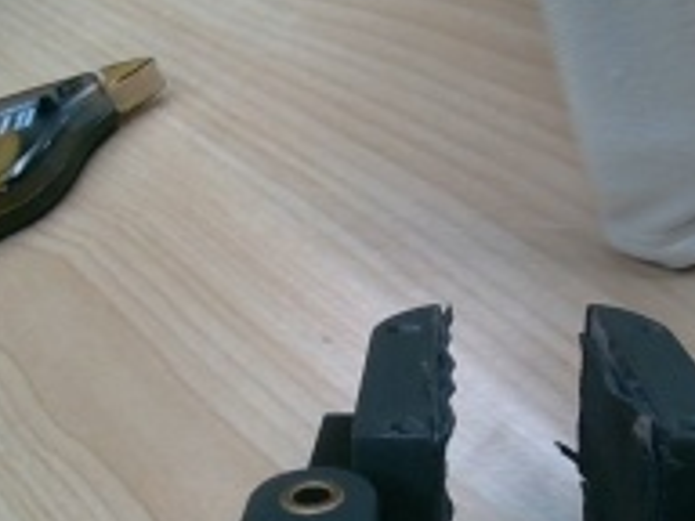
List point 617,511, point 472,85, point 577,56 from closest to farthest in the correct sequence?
point 617,511 → point 577,56 → point 472,85

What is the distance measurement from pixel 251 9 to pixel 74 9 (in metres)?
0.061

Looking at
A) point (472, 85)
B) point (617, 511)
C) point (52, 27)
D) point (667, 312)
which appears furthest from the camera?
point (52, 27)

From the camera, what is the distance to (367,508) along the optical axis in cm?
6.4

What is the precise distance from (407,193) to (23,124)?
0.093 m

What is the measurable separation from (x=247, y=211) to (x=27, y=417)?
0.061m

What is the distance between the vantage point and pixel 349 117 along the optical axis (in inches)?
7.60

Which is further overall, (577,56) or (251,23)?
(251,23)

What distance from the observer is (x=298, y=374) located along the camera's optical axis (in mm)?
146

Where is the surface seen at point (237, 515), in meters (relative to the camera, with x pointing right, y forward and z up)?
(-0.018, 0.129, -0.042)

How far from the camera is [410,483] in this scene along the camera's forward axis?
7.0 centimetres

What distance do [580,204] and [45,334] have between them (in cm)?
11.2

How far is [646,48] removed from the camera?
0.105 m

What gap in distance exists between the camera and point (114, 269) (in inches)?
6.98

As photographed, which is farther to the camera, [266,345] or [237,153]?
[237,153]

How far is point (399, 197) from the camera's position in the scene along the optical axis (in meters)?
0.171

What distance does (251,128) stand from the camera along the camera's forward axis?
19.9 cm

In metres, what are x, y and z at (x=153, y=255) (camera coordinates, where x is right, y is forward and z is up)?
(-0.041, 0.177, 0.001)

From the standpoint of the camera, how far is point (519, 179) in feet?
0.542

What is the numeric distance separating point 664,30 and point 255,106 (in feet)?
0.400

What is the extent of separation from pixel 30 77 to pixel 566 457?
0.624 ft

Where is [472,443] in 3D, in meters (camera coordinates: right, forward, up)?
(0.021, 0.127, -0.030)

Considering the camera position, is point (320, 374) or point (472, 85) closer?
point (320, 374)
